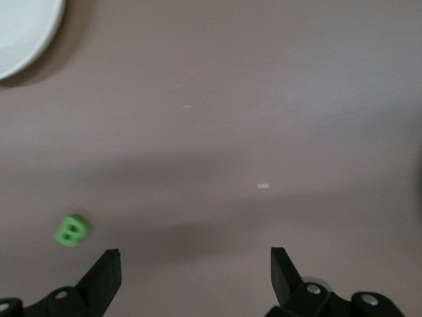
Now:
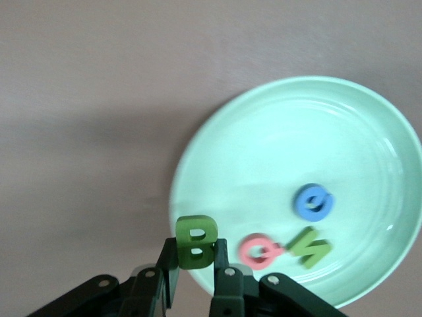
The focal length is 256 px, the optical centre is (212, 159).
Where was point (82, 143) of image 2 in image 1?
[346, 128]
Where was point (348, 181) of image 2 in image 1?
out of view
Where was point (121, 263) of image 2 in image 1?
[369, 238]
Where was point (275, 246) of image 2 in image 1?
out of view
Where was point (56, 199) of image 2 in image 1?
[318, 178]
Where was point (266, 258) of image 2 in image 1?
out of view
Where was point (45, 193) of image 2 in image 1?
[309, 173]
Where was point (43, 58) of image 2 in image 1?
[322, 61]
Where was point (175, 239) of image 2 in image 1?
on the gripper
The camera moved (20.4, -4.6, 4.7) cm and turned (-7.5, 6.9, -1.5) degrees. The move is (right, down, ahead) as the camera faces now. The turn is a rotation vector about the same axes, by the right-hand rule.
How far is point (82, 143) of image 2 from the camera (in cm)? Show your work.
In image 1: (346, 128)
Lens distortion: small
With the camera's turn undone = (346, 128) rotated by (7.5, -6.9, 1.5) degrees = (313, 99)
Shift in x = 313 - 82 = 231 px
Pixels from centre = 313 - 212 = 101 px
Depth = (focal length · move right - pixels from centre · move ahead) / shift = (256 · 20.4 - 101 · 4.7) / 231 = (5222.4 - 474.7) / 231 = 4747.7 / 231 = 20.6 cm
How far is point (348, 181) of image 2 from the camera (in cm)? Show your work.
In image 1: out of view, so can't triangulate
Estimated depth ≈ 21.4 cm
